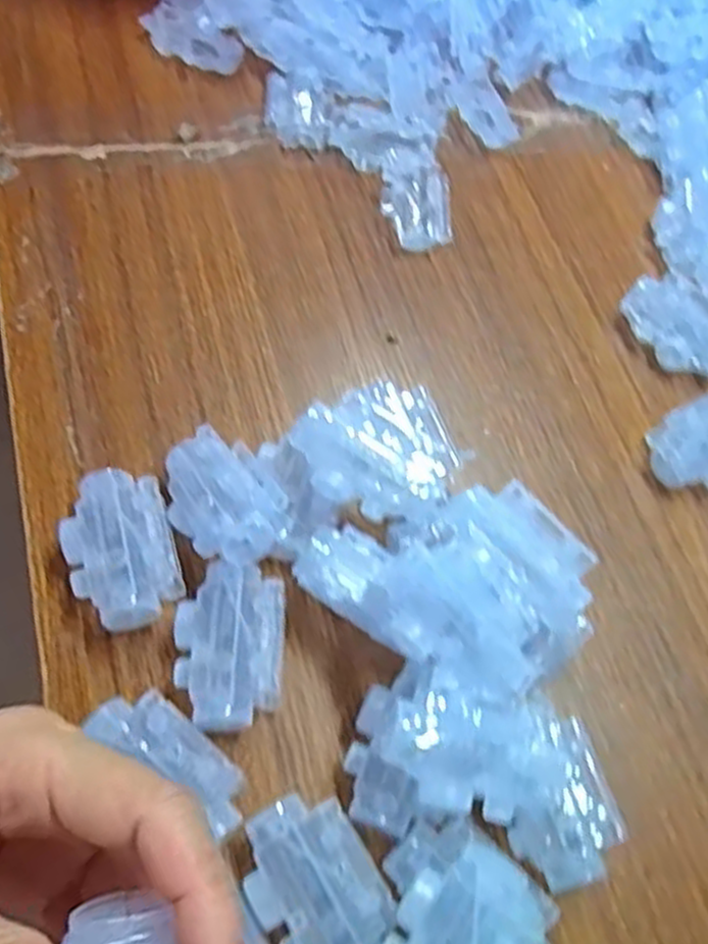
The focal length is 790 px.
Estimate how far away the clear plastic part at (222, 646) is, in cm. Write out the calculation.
Endpoints: (227, 561), (227, 733)
Physical size: about 7.4 cm
Size in pixels = 733 - 561 = 172 px
Depth = focal length * physical size / size in pixels = 790 * 7.4 / 172 = 34.0 cm
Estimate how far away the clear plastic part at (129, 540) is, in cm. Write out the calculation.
Endpoints: (98, 470), (139, 629)
Physical size: about 7.3 cm
Size in pixels = sqrt((139 - 98)^2 + (629 - 470)^2) = 164 px
Depth = focal length * physical size / size in pixels = 790 * 7.3 / 164 = 35.2 cm
